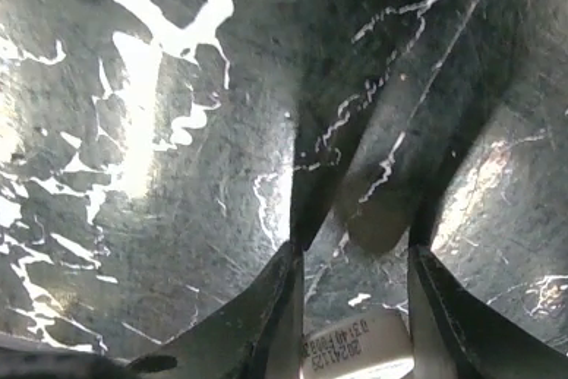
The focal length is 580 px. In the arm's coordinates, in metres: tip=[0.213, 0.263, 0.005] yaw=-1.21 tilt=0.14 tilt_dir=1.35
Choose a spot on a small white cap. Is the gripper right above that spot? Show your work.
Small white cap: at (355, 357)
Where the gripper would land: (359, 256)
Gap right in the image ≈ 0.001 m
Gap up in the image ≈ -0.005 m
Image right, in the arm's axes = (cos(yaw), sin(yaw)) = (cos(-1.21), sin(-1.21)) = (0.353, -0.936)
Image up, in the arm's axes = (-sin(yaw), cos(yaw)) = (0.936, 0.353)
Move = gap right · image right + gap up · image up = 0.001 · (0.353, -0.936) + (-0.005) · (0.936, 0.353) = (-0.004, -0.003) m
New position = tip + move = (0.213, 0.263) + (-0.004, -0.003) = (0.209, 0.260) m
Length of the move = √((-0.004)² + (-0.003)²) = 0.005 m
Lined up (within 0.02 m)? 0.005 < 0.02, so yes
